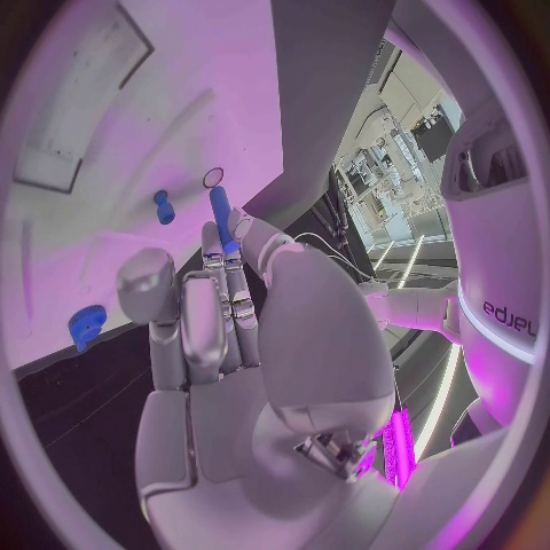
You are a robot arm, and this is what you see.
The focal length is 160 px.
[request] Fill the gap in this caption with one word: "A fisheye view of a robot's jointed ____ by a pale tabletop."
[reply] Hand
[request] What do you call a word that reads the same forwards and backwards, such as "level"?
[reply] A palindrome
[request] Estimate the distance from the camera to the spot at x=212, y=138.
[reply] 0.097 metres.
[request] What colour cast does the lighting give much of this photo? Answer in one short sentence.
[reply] The lighting gives much of the photo a pinkish-purple tint.
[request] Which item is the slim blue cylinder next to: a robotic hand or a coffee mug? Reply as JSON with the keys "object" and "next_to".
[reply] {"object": "slim blue cylinder", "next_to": "robotic hand"}
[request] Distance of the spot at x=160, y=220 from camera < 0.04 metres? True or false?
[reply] False.
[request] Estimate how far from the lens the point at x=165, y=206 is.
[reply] 0.097 metres.
